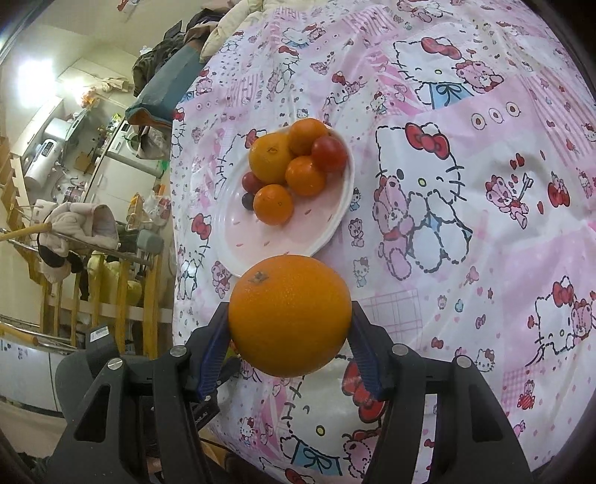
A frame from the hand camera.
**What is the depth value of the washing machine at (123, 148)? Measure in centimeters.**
193.9cm.

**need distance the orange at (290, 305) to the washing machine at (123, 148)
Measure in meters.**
Close to 2.893m.

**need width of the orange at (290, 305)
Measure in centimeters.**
Best guess: 5.7cm.

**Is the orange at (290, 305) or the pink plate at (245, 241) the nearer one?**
The orange, it seems.

